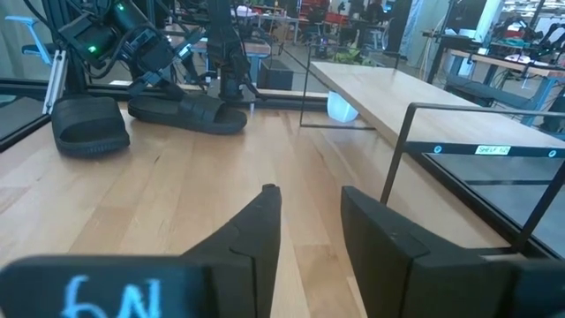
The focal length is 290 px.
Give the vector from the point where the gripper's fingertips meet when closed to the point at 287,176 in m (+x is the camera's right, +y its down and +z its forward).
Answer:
(-0.003, 0.010, 0.367)

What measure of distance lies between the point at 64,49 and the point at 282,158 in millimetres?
530

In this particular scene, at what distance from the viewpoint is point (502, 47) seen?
3.31 metres

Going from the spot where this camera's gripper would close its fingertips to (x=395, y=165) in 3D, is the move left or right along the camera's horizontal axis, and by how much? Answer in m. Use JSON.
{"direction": "right", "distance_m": 0.098}

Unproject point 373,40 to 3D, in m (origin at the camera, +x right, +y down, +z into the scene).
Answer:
(1.209, -1.583, 3.782)

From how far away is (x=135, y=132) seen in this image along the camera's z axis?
56.1 cm

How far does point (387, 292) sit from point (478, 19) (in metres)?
4.27

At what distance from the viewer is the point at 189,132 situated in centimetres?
58.5

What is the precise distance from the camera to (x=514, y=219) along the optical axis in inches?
15.28

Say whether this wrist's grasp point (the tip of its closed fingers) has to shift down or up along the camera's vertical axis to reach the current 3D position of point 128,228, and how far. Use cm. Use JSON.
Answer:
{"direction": "down", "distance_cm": 6.3}

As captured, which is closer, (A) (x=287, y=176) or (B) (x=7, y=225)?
(B) (x=7, y=225)

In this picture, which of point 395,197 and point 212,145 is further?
point 212,145

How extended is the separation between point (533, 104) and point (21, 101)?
398.1 centimetres

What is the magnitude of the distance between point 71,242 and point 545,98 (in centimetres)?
398.7

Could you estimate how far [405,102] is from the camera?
1.301ft

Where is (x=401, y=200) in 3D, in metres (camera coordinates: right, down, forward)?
(0.185, 0.064, 0.444)

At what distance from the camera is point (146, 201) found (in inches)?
15.00

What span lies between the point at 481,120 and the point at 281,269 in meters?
0.29

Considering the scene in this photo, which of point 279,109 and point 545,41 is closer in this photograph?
point 279,109

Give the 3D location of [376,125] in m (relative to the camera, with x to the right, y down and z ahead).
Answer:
(0.103, -0.037, 0.314)

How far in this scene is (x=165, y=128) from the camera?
0.59 meters

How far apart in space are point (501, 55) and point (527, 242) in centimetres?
394.7

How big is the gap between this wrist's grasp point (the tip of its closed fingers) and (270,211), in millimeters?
30

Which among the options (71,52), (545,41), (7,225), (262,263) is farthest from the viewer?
(545,41)

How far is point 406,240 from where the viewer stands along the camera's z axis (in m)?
0.07

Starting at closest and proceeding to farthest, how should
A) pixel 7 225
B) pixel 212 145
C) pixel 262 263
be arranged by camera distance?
1. pixel 262 263
2. pixel 7 225
3. pixel 212 145

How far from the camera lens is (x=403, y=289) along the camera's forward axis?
62 millimetres
